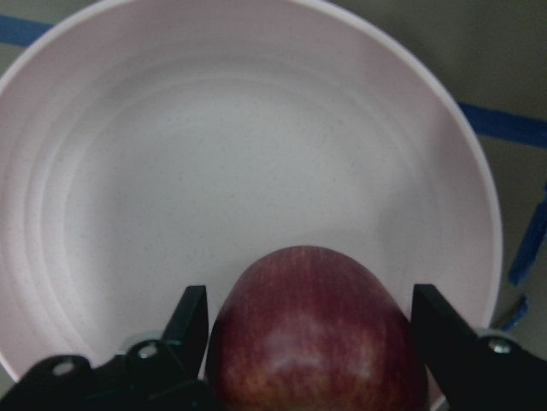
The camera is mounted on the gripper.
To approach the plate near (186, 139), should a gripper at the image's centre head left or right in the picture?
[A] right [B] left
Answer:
[B] left
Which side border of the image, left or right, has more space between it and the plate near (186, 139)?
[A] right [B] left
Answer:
[A] right
